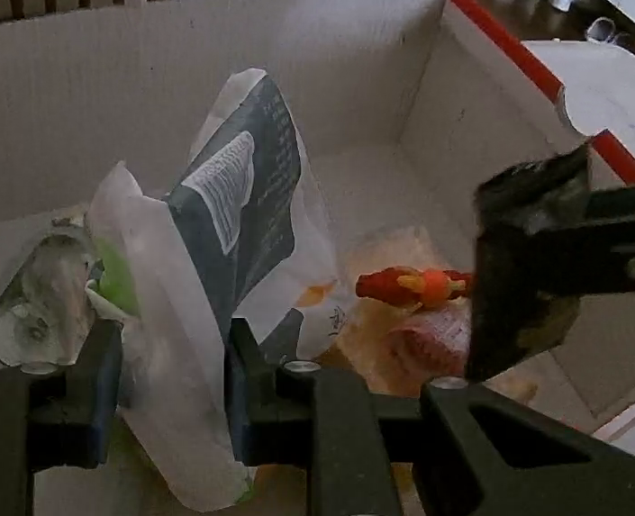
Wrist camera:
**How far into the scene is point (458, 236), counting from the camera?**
The depth of point (458, 236) is 36.6 cm.

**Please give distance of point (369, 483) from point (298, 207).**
The vector from point (369, 483) to point (298, 207) has a length of 13.8 cm.

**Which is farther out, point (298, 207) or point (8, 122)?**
Measured from the camera, the farther of point (298, 207) and point (8, 122) is point (8, 122).

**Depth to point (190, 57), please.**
The distance from the camera to point (190, 57) comes out to 27.6 cm.

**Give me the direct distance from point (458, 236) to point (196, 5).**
A straight line from point (458, 236) to point (196, 5) would be 18.9 cm long.

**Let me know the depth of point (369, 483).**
The distance between the lens and point (369, 483) is 7.5 cm.

